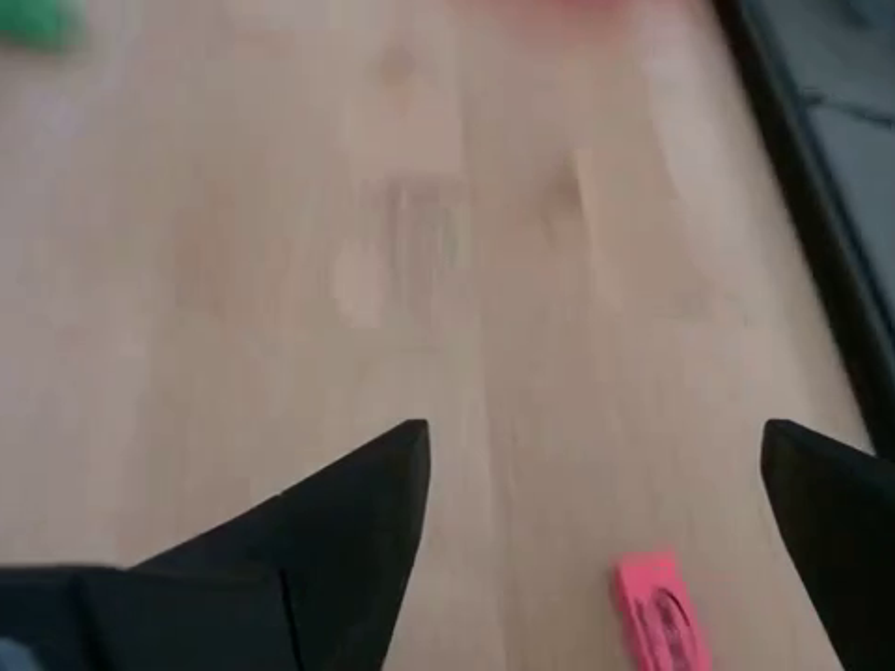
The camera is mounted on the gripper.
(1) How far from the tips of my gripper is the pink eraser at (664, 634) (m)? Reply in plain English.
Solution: The distance separating the pink eraser at (664, 634) from the fingertips is 0.090 metres.
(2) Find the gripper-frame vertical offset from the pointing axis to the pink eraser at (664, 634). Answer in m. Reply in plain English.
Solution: The gripper's vertical error to the pink eraser at (664, 634), expressed in its own frame, is 0.081 metres down.
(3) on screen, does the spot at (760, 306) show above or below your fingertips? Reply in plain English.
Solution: In the photo, the spot at (760, 306) is above the fingertips.
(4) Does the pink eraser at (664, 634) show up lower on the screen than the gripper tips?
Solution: Yes.
